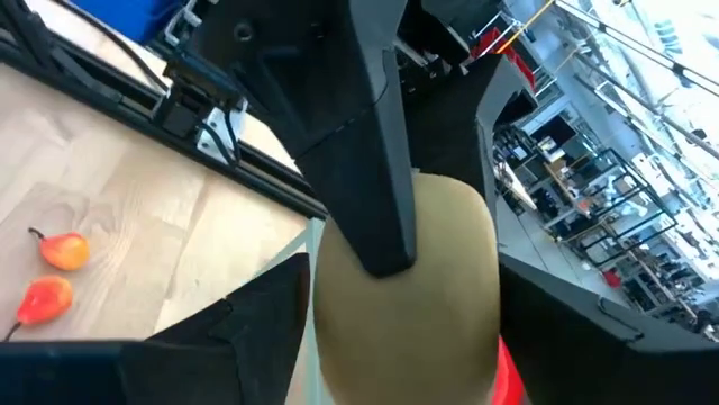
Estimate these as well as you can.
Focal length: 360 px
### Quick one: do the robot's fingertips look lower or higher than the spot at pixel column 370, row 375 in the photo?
higher

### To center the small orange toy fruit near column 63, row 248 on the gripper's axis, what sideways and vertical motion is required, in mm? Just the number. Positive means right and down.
[-260, 84]

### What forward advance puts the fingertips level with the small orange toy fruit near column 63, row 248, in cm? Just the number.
17.1

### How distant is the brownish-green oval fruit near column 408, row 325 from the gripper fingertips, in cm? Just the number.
2.6

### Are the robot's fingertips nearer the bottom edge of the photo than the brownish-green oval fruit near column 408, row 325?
no

